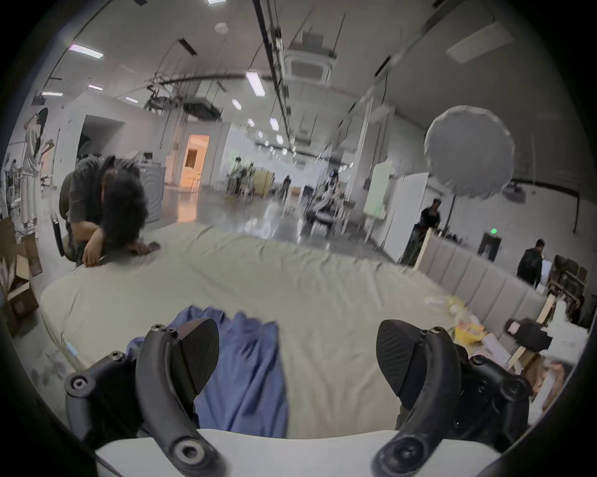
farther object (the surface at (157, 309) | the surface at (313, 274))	surface at (313, 274)
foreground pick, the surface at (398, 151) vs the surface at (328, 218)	surface at (328, 218)
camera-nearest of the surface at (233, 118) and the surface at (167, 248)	surface at (167, 248)
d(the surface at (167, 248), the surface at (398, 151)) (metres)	7.59
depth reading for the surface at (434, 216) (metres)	3.67
